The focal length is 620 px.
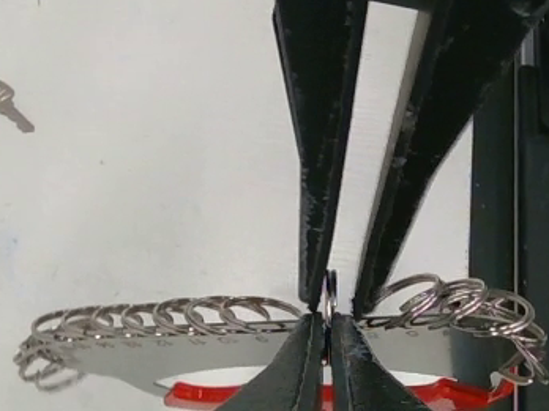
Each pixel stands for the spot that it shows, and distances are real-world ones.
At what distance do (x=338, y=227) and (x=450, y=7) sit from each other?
1.053 ft

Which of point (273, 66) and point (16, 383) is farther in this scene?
point (273, 66)

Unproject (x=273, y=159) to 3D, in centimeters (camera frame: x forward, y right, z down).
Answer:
(44.4, 0.0, -3.2)

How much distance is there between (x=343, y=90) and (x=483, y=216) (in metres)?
0.338

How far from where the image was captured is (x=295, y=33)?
0.372 feet

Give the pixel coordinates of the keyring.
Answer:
(467, 301)

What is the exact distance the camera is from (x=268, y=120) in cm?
45.9

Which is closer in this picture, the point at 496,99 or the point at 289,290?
the point at 289,290

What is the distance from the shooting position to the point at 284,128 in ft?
1.495

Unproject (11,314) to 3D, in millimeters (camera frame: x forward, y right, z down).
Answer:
(397, -163, 68)

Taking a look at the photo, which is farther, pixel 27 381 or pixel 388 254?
pixel 27 381

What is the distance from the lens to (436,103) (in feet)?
0.375

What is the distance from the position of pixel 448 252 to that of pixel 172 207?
7.46 inches

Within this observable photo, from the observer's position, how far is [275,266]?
1.336 feet

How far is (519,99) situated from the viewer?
46.5 centimetres

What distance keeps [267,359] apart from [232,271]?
0.770 feet

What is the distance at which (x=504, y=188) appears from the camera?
438mm

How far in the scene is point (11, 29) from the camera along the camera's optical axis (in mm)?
501
